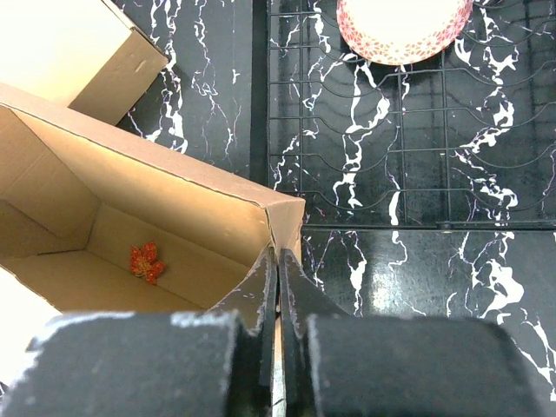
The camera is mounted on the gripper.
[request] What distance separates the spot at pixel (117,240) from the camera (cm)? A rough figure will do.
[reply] Around 37 cm.
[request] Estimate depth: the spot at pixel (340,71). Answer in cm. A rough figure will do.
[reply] Around 34 cm.
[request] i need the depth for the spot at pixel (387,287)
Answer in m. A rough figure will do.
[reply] Around 0.31 m.
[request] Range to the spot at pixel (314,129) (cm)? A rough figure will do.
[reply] Around 34 cm.
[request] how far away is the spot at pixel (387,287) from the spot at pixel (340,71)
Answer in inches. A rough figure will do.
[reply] Around 9 in.
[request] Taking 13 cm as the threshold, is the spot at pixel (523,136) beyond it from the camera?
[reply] Yep.
